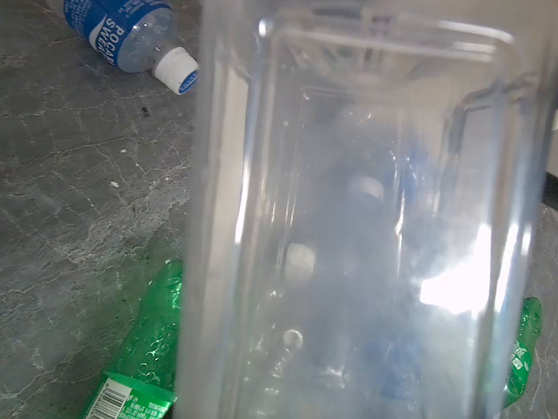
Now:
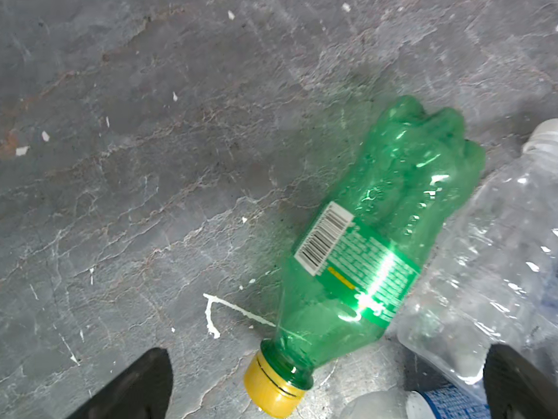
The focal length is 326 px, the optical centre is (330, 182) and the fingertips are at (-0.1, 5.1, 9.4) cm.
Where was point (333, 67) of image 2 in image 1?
[104, 237]
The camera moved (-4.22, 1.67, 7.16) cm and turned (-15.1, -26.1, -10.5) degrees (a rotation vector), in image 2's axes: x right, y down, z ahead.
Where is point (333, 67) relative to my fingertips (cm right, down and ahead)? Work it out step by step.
In image 1: (104, 237)
Lens distortion: small, but non-square pixels can throw off triangulation
Depth ≈ 20.7 cm
Right of the camera ≈ 0.2 cm
Down from the camera ≈ -6.8 cm
From the fingertips = (right, down, depth) - fingertips = (0.2, -6.8, 20.7) - (-0.1, 5.1, 9.4) = (0.3, -11.9, 11.3) cm
Would closing now pinch that exact spot? no
